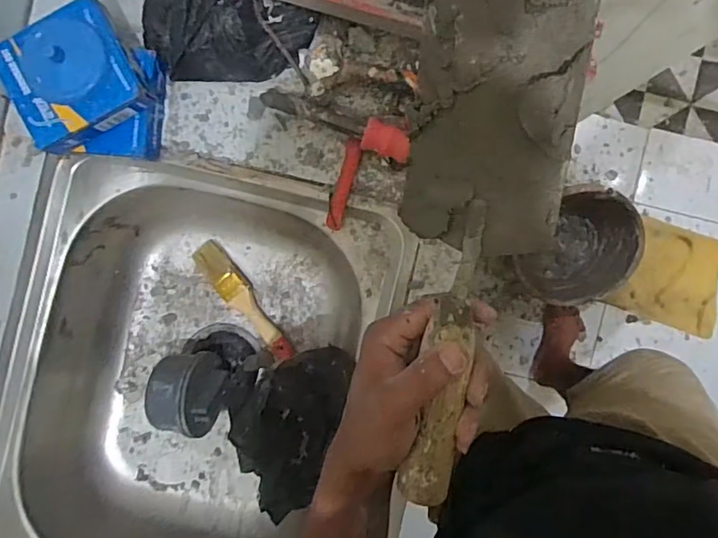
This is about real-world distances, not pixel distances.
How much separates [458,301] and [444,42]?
15.2 centimetres

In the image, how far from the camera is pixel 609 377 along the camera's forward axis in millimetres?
844

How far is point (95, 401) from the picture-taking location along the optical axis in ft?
2.268

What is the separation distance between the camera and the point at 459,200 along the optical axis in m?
0.344

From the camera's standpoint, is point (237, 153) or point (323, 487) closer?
point (323, 487)

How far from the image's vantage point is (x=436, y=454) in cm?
35.6

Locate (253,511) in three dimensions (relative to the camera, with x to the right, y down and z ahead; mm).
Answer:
(-132, 305, 725)

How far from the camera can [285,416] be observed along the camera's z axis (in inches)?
24.11

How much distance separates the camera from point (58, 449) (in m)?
0.656

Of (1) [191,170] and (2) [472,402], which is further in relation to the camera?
(1) [191,170]

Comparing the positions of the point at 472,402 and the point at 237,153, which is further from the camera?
the point at 237,153

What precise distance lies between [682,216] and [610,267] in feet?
0.961

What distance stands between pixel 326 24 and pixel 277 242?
0.272 m

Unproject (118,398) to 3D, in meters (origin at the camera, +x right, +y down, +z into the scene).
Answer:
(-0.297, 0.158, 0.714)

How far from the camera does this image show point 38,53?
49.5cm

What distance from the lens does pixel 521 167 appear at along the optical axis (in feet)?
1.065

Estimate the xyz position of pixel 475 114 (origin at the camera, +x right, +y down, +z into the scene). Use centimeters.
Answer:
(7.0, -9.3, 31.9)

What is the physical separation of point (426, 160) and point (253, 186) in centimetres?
28.4

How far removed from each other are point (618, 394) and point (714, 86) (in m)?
1.051

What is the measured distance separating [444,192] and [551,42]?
107 mm

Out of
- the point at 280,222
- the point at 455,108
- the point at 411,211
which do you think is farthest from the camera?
the point at 280,222

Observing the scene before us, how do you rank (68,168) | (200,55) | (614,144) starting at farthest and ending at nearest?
(614,144) → (68,168) → (200,55)

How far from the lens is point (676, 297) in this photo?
1374mm
